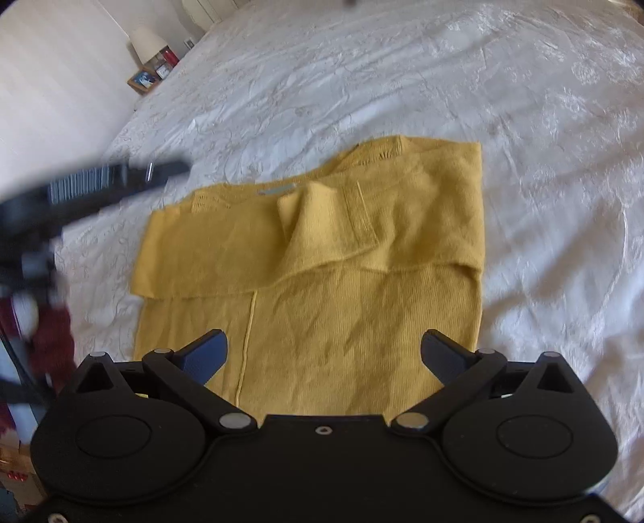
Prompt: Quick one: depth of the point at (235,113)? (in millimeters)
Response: Roughly 508 millimeters.

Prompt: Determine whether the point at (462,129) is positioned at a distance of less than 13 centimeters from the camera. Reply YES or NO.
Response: NO

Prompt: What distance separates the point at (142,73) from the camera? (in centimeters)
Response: The camera is 129.8 centimeters from the point at (142,73).

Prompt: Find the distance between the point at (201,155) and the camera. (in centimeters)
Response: Depth: 47.0 centimeters.

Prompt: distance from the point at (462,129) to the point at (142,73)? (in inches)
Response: I'd say 76.1 inches.

